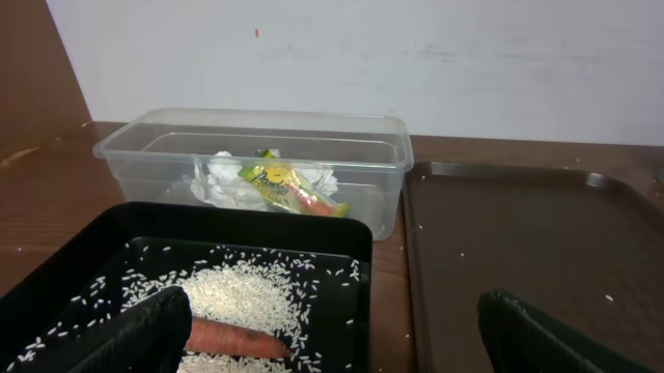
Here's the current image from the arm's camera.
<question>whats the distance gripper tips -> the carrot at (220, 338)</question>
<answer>About 19 centimeters.</answer>
